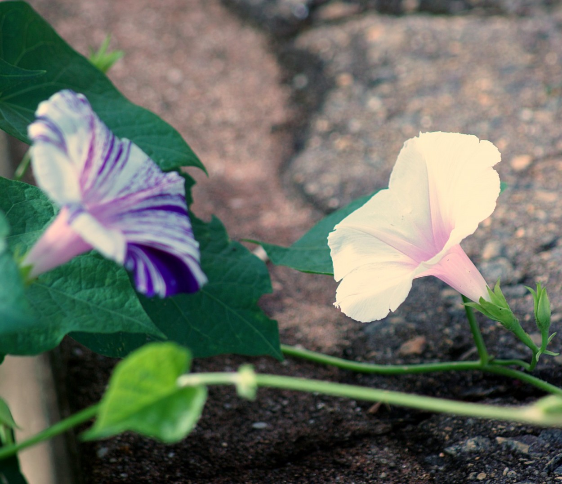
So how far away from us is the morning glory flower at pixel (x=109, y=201) in this picture? Round it. Spell it out.
nine inches
